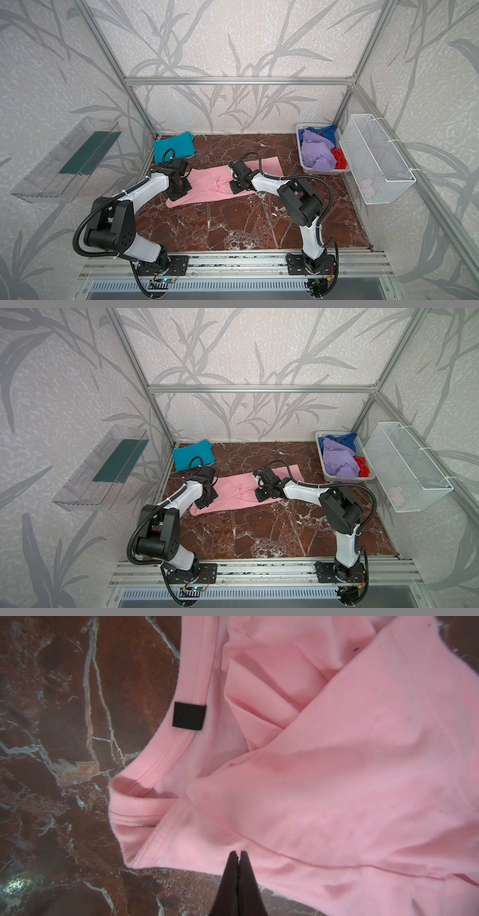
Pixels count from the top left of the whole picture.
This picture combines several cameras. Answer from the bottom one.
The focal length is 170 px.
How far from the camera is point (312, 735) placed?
10.6 centimetres

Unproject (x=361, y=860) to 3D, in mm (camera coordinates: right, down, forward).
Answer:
(91, 66, 124)

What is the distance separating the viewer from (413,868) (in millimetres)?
125

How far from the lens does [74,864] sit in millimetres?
143

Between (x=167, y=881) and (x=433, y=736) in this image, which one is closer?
(x=433, y=736)

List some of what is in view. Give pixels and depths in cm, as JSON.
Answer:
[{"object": "collar", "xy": [160, 761], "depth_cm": 12.1}, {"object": "black tag", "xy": [189, 716], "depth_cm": 11.4}]

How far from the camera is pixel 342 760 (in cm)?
10.7

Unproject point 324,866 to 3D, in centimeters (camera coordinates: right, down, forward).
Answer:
(6.1, 6.7, 11.9)

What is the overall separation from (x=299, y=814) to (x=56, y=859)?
0.201m

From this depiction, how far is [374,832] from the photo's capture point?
0.396 feet

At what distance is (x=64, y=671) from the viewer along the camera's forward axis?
0.368ft

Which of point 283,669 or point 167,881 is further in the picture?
point 167,881

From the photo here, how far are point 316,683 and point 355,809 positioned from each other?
84 mm

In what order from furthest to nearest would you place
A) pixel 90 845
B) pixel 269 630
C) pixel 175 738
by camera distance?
pixel 90 845 > pixel 175 738 > pixel 269 630

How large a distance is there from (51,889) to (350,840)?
0.829 ft

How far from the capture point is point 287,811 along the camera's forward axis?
0.110 metres

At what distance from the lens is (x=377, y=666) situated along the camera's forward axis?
97mm

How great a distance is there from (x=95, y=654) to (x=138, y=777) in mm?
80
